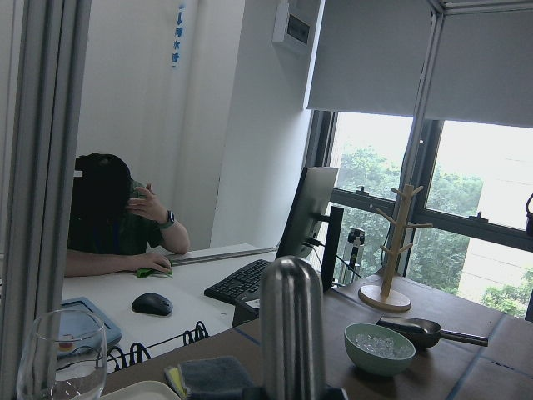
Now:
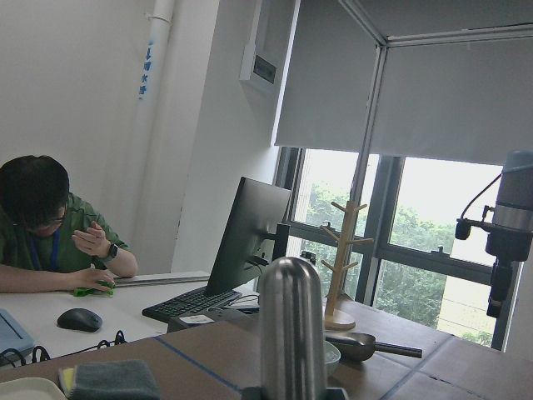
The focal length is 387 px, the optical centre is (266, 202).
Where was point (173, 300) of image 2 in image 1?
[230, 278]
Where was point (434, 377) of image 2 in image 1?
[497, 363]
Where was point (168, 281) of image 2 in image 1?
[220, 256]
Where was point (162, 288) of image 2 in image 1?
[216, 265]
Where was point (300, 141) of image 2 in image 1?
[334, 104]
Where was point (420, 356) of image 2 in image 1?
[486, 344]
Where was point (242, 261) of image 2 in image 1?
[300, 243]
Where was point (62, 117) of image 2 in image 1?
[99, 90]
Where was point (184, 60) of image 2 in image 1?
[216, 24]
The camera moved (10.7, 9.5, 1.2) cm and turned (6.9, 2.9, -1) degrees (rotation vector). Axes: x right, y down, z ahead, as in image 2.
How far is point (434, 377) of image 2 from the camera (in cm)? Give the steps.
Match in image 1: (497, 363)
Lens distortion: small
With the camera's turn undone = (497, 363) rotated by (-6.9, -2.9, 1) degrees = (481, 419)
Disparity in x = 481 - 434 = 47 px
Pixels from centre = 481 - 266 = 215 px
Depth = (focal length × move right - pixels from centre × move ahead) / disparity = (387 × 10.7 - 215 × 1.2) / 47 = (4140.9 - 258) / 47 = 3882.9 / 47 = 82.6 cm
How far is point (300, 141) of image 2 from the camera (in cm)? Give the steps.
Match in image 1: (334, 104)
Lens distortion: small
With the camera's turn undone = (334, 104) rotated by (-6.9, -2.9, 1) degrees = (314, 154)
Disparity in x = 314 - 300 = 14 px
Pixels from centre = 314 - 266 = 48 px
Depth = (focal length × move right - pixels from centre × move ahead) / disparity = (387 × 10.7 - 48 × 1.2) / 14 = (4140.9 - 57.6) / 14 = 4083.3 / 14 = 291.7 cm
